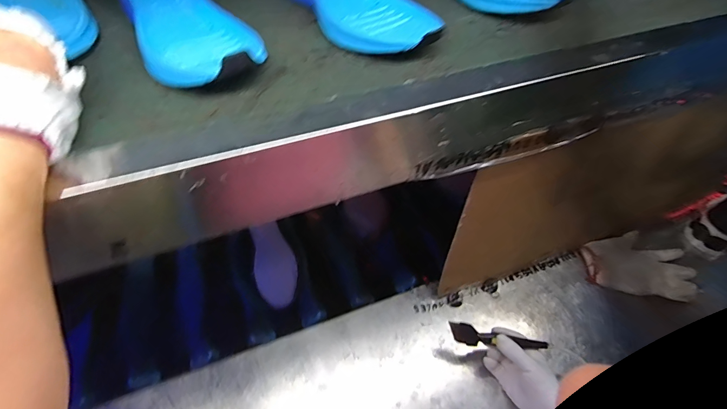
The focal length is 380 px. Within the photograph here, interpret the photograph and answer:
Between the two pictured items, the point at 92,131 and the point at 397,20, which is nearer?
the point at 92,131

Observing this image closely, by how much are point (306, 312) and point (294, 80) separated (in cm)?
44.5

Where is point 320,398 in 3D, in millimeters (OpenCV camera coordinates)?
(-64, 287, 565)

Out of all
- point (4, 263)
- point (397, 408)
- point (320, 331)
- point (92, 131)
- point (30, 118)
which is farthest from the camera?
point (320, 331)

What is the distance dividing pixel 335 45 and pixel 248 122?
0.474ft

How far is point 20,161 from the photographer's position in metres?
0.242

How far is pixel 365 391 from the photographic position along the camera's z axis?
572mm

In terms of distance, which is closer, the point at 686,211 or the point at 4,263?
the point at 4,263

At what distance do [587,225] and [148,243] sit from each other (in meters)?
0.842

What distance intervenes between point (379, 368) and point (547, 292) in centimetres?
33.0

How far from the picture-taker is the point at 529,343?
1.873 ft

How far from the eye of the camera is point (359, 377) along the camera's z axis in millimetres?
585

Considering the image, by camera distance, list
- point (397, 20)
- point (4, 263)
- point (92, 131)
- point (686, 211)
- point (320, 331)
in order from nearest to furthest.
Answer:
point (4, 263) → point (92, 131) → point (397, 20) → point (320, 331) → point (686, 211)

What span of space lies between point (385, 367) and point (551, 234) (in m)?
0.524

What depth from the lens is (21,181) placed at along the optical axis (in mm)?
241

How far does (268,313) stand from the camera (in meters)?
0.678

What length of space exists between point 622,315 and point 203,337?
0.722 m

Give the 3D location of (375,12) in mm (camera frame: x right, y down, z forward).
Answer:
(13, -212, 425)

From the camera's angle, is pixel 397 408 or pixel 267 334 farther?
pixel 267 334

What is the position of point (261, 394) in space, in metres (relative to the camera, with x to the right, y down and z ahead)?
(-0.152, 0.282, 0.567)

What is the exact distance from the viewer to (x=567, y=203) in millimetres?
826

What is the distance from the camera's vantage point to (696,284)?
70.0 cm

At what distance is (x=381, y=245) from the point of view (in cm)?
74.9
